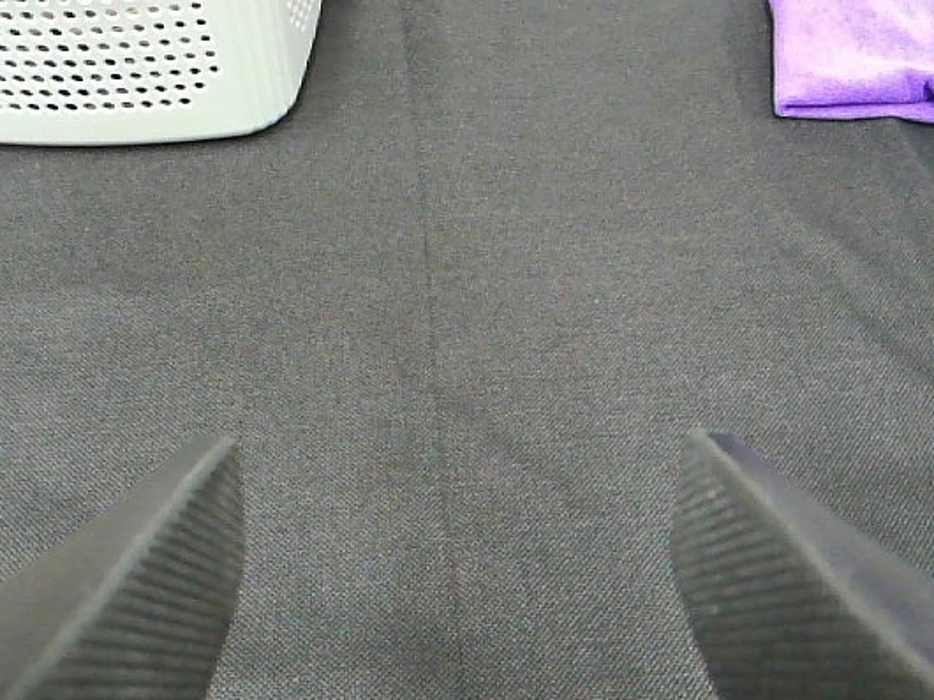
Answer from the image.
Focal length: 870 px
> How far forward of the tool tip is the basket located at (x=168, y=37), along the tool axis, in cm?
About 32.7 cm
> What lateral and vertical jog brings the TCP onto the line toward the basket, in cm?
Left by 13.2 cm and up by 2.7 cm
